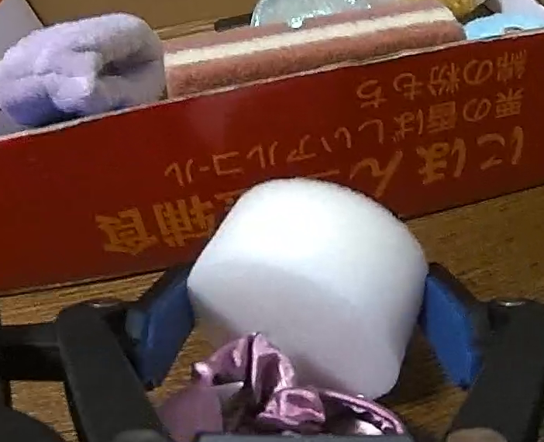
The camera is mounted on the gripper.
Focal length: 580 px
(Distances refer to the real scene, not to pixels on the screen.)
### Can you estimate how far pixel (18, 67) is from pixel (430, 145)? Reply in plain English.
From pixel (430, 145) to pixel (18, 67) it is 17 cm.

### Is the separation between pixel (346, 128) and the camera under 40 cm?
Yes

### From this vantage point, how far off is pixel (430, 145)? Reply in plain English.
The scene depth at pixel (430, 145) is 19 cm.

